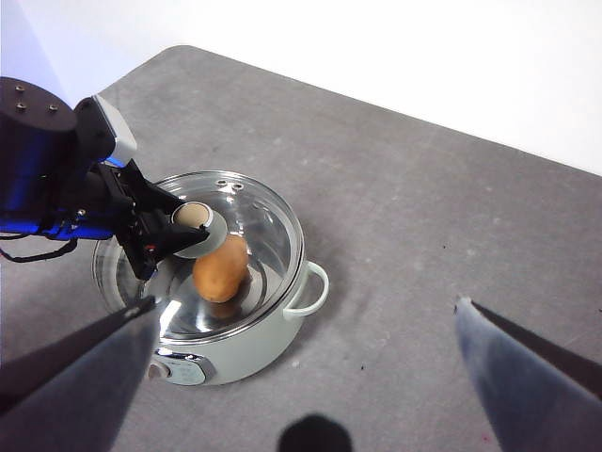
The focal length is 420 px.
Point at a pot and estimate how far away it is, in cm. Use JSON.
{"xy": [253, 338], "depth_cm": 45.9}
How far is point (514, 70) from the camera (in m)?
0.726
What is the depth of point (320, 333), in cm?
57.7
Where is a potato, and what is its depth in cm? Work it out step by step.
Pixel: (222, 269)
Edge pixels: (198, 291), (247, 253)
Size in pixels = sqrt((247 - 198)^2 + (291 - 253)^2) = 62 px
Physical size: about 7.7 cm
Distance from the camera = focal length * physical size / size in pixels = 420 * 7.7 / 62 = 52.2 cm
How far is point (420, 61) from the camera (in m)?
0.804
